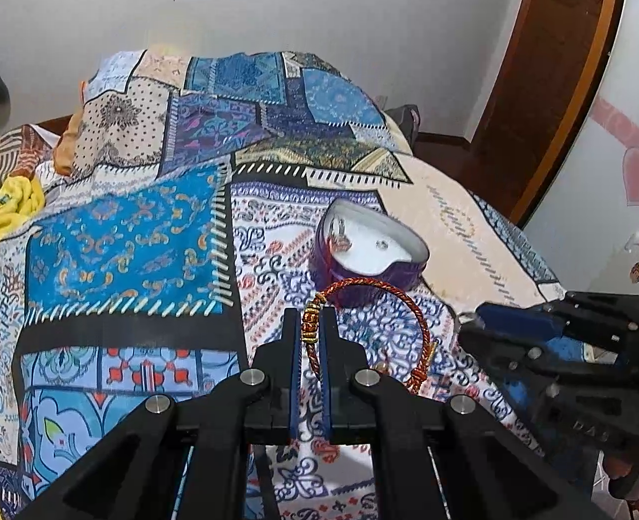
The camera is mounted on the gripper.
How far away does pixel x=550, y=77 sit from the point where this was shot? 117.9 cm from the camera.
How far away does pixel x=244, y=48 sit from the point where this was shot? 117.5 cm from the camera.
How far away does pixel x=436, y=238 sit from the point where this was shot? 33.0 cm from the camera.
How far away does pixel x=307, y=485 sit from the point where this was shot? 14.0 cm from the camera.
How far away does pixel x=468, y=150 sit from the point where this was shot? 202.8 cm from the camera.
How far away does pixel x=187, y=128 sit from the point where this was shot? 51.3 cm from the camera.
